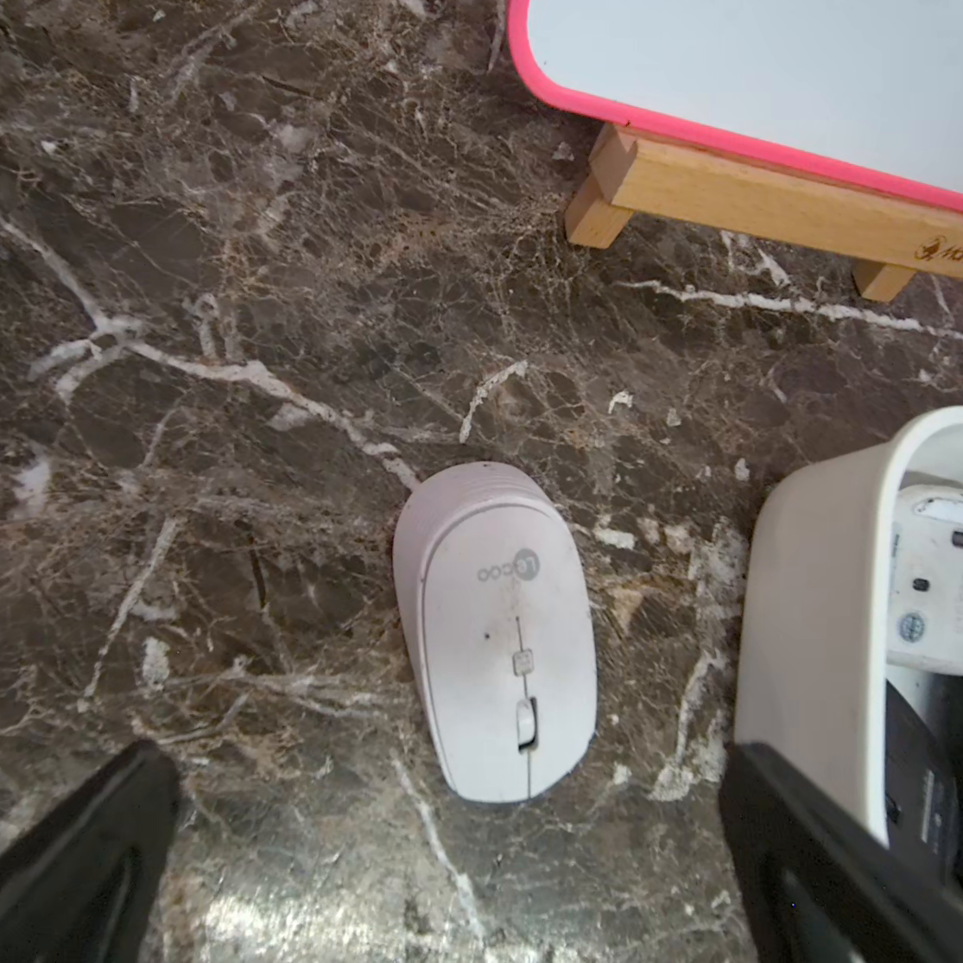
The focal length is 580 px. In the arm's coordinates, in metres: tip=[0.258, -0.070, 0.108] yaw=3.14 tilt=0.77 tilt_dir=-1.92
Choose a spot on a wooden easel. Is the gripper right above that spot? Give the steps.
Wooden easel: at (654, 176)
Going straight down, the gripper lands at: (356, 689)
Offset right in the image ≈ 0.079 m
Offset up in the image ≈ 0.145 m
Image right, in the arm's axes = (cos(yaw), sin(yaw)) = (cos(3.14), sin(3.14)) = (-1.000, 0.002)
Image up, in the arm's axes = (-sin(yaw), cos(yaw)) = (-0.002, -1.000)
Move = offset right * image right + offset up * image up = 0.079 * (-1.000, 0.002) + 0.145 * (-0.002, -1.000) = (-0.079, -0.145) m
Target = tip + move = (0.258, -0.070) + (-0.079, -0.145) = (0.179, -0.215) m
Length of the move = sqrt((-0.079)^2 + (-0.145)^2) = 0.165 m
Lined up (within 0.02 m)? 0.165 >= 0.02, so no
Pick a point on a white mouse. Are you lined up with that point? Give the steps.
White mouse: at (487, 565)
Going straight down, the gripper lands at: (356, 689)
Offset right in the image ≈ 0.033 m
Offset up in the image ≈ 0.034 m
Image right, in the arm's axes = (cos(yaw), sin(yaw)) = (cos(3.14), sin(3.14)) = (-1.000, 0.002)
Image up, in the arm's axes = (-sin(yaw), cos(yaw)) = (-0.002, -1.000)
Move = offset right * image right + offset up * image up = 0.033 * (-1.000, 0.002) + 0.034 * (-0.002, -1.000) = (-0.033, -0.034) m
Target = tip + move = (0.258, -0.070) + (-0.033, -0.034) = (0.225, -0.104) m
Length of the move = sqrt((-0.033)^2 + (-0.034)^2) = 0.047 m
Lined up (within 0.02 m)? 0.047 >= 0.02, so no
